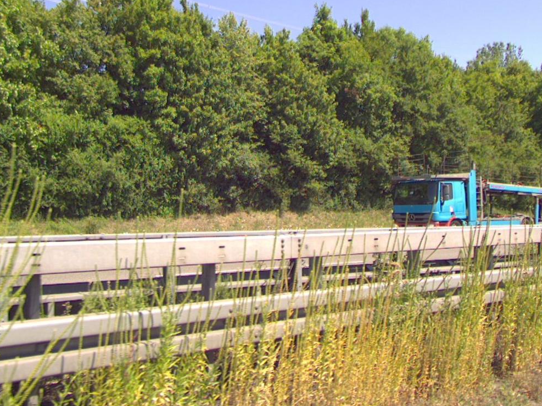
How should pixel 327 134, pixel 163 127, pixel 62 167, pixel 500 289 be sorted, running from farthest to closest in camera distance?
pixel 327 134
pixel 163 127
pixel 62 167
pixel 500 289

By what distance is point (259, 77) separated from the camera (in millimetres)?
34062

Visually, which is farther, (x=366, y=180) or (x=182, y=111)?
(x=366, y=180)

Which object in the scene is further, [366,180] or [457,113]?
[457,113]

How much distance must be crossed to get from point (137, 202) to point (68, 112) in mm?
5561

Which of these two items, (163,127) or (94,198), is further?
(163,127)

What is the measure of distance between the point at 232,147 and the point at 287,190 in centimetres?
514

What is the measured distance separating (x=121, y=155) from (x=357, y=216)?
16205 millimetres

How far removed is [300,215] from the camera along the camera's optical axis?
33.4m

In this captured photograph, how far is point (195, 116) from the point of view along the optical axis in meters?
28.7

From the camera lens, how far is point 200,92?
94.0ft

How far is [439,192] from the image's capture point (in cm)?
2554

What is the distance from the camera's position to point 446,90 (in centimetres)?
4188

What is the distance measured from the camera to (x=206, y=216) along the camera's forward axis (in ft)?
96.9

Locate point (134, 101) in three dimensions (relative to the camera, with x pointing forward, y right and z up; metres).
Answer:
(29.13, -7.56, 5.38)

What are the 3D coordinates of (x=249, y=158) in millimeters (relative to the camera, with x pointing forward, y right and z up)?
(31391, -1301, 2460)

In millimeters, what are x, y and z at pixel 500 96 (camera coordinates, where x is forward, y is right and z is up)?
(56690, 22855, 10359)

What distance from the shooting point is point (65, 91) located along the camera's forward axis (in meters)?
26.1

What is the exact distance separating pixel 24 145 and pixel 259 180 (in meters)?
14.3

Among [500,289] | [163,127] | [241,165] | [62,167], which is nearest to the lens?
[500,289]

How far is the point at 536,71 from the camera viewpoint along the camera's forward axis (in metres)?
60.8

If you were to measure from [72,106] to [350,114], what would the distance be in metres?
20.0

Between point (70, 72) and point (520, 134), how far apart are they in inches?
1657
